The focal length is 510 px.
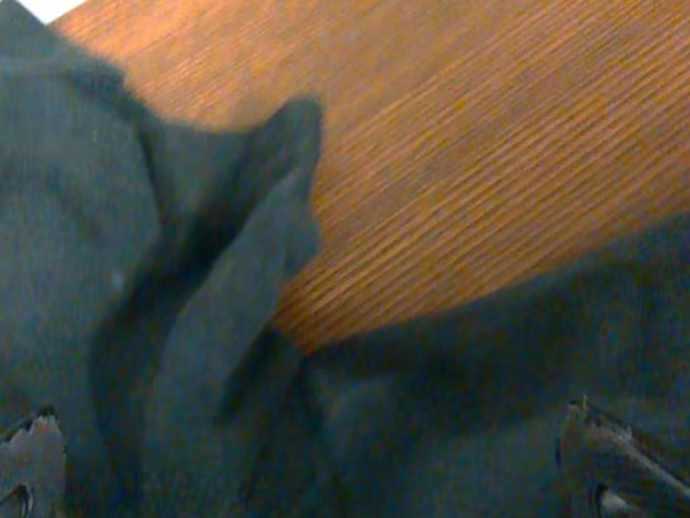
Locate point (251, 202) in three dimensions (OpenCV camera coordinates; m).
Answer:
(-0.025, -0.015, 0.138)

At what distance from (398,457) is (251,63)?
0.116 m

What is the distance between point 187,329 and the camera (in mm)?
129

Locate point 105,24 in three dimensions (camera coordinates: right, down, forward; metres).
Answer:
(-0.075, -0.073, 0.154)

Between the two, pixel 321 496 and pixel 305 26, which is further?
pixel 305 26

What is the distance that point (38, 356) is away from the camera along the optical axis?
0.406ft

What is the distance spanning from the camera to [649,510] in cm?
7.5

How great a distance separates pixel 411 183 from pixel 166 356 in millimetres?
79

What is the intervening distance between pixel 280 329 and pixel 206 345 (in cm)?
1.9

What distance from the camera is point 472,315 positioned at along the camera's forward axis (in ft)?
0.437

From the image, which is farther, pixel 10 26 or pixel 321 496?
pixel 10 26

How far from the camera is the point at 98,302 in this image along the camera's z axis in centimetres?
12.8

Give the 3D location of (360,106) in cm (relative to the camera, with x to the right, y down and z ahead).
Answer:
(0.4, -4.4, 14.6)

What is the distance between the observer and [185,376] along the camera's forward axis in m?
0.126

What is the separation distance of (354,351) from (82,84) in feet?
0.359

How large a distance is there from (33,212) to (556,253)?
13.9cm

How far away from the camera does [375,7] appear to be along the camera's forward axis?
6.02 inches

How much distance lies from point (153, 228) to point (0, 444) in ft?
0.230

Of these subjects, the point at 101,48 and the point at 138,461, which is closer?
the point at 138,461

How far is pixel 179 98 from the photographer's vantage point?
148 millimetres

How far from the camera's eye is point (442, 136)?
14.4 centimetres
